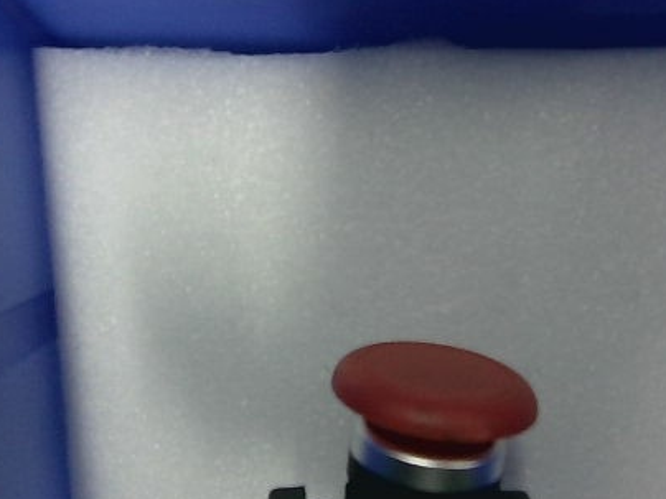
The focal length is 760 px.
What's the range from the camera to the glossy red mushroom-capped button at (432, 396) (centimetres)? 13.7cm
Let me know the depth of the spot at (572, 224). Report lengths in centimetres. 16.7cm
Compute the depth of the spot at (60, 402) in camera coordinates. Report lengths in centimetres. 17.5cm
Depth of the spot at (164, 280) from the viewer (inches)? 6.8in
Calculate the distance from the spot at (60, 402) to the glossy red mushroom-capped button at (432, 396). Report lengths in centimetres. 8.9cm
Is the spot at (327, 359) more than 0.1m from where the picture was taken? yes
